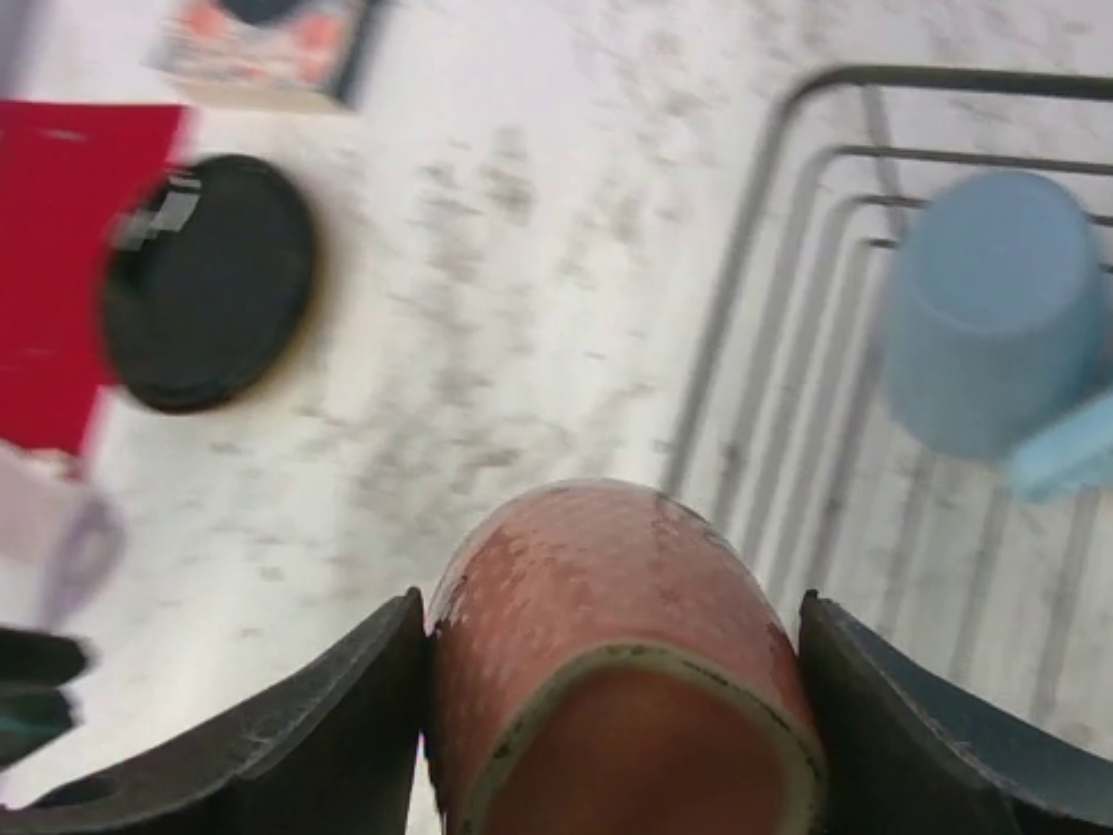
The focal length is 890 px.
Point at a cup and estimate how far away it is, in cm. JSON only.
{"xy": [993, 310], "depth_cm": 25.0}
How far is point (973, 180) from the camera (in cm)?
25.7
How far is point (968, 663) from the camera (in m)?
0.353
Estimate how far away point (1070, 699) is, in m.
0.338
